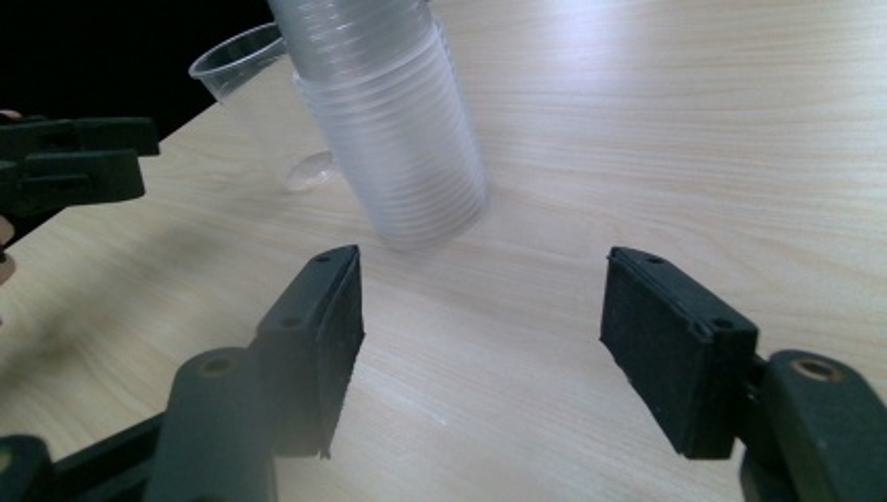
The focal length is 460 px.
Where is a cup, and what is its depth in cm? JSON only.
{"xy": [245, 70], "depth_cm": 26.2}
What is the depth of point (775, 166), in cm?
20.4
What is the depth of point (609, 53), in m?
0.326
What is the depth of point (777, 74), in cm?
25.1
